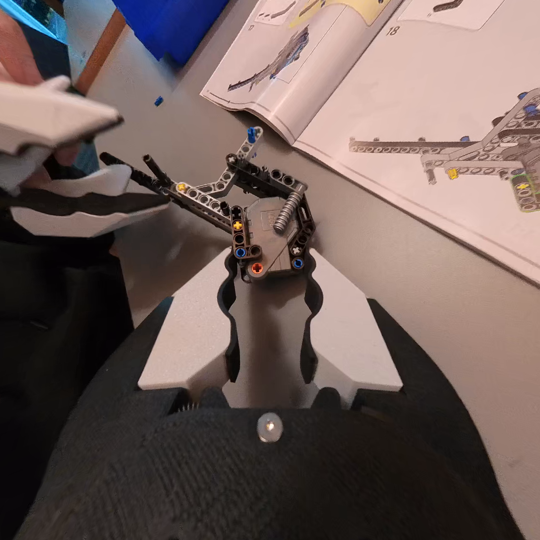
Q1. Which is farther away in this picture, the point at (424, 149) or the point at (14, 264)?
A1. the point at (14, 264)

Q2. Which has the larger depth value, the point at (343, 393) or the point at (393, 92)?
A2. the point at (393, 92)

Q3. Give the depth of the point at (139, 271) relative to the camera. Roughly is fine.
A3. 26 cm

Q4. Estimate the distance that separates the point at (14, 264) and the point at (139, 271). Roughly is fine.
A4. 12 cm

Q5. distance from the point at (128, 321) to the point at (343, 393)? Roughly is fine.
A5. 27 cm

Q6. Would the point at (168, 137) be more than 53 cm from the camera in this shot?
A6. no

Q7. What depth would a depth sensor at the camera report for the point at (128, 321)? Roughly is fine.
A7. 27 cm

